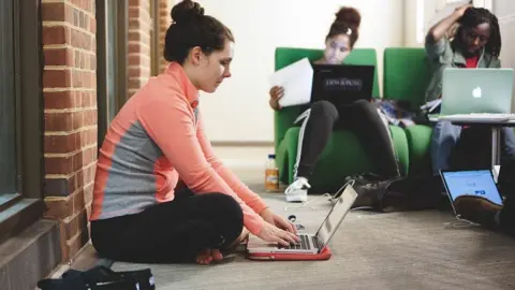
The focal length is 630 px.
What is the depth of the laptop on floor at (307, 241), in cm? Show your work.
Endpoints: (246, 254), (357, 194)
Real span ≈ 43.8 cm
Span in the image = √((357 − 246)² + (254 − 194)²) = 126 px
Depth = focal length × real span / span in the image = 630 × 43.8 / 126 = 219.0 cm
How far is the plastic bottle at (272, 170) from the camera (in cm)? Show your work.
Endpoints: (271, 153), (271, 191)
Real span ≈ 23.2 cm
Span in the image = 191 − 153 = 38 px
Depth = focal length × real span / span in the image = 630 × 23.2 / 38 = 384.6 cm
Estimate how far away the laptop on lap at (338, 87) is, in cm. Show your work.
Endpoints: (312, 84), (373, 86)
Real span ≈ 36.1 cm
Span in the image = √((373 − 312)² + (86 − 84)²) = 61 px
Depth = focal length × real span / span in the image = 630 × 36.1 / 61 = 372.8 cm
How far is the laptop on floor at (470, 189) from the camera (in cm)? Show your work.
Endpoints: (439, 172), (501, 207)
Real span ≈ 34.4 cm
Span in the image = √((501 − 439)² + (207 − 172)²) = 71 px
Depth = focal length × real span / span in the image = 630 × 34.4 / 71 = 305.2 cm
